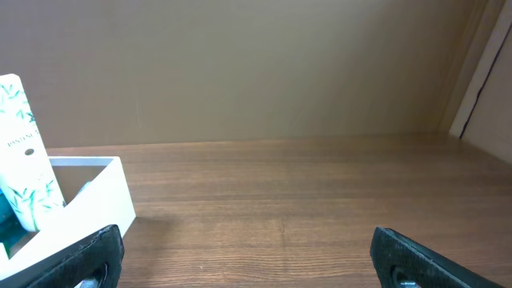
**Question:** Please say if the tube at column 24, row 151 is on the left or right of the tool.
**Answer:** Left

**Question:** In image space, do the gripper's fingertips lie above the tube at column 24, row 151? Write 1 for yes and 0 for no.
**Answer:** 0

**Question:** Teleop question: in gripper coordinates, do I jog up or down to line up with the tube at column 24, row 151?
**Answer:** Down

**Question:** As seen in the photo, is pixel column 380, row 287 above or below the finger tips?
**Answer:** Below

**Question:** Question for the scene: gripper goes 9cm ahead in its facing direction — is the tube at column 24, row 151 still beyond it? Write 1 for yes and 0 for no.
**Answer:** 1

